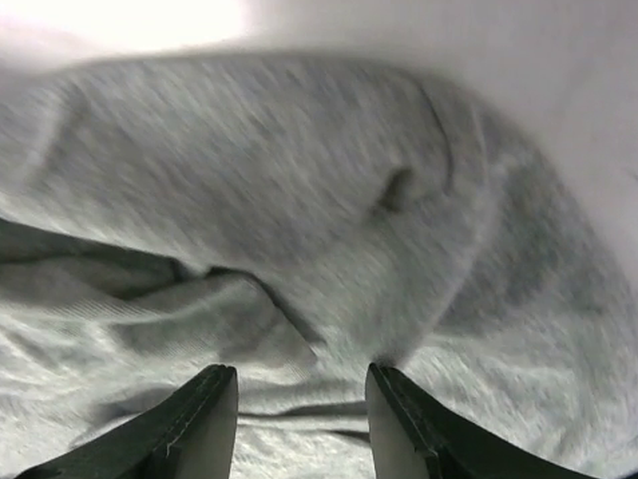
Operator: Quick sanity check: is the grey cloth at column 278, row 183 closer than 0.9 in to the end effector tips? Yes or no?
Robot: No
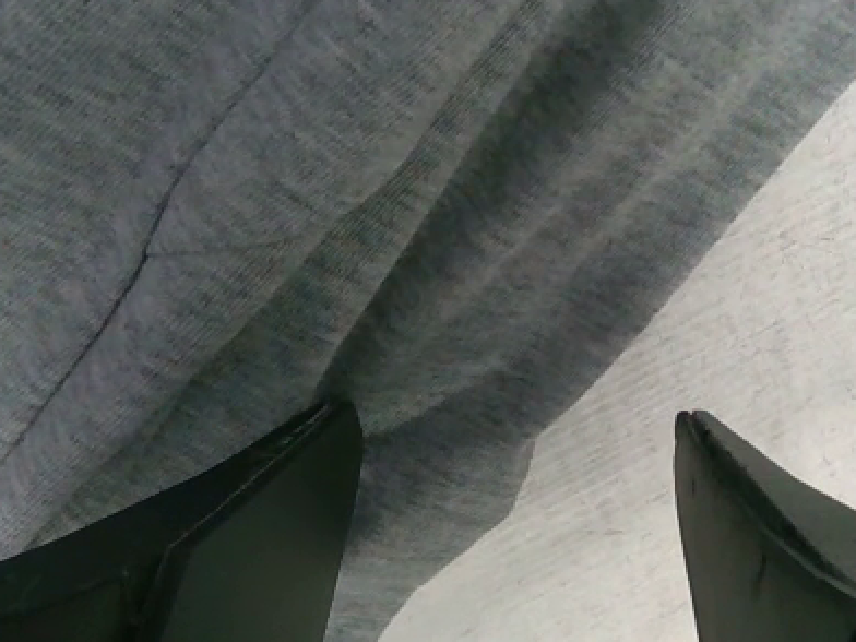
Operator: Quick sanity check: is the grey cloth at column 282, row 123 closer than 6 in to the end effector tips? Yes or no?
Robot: Yes
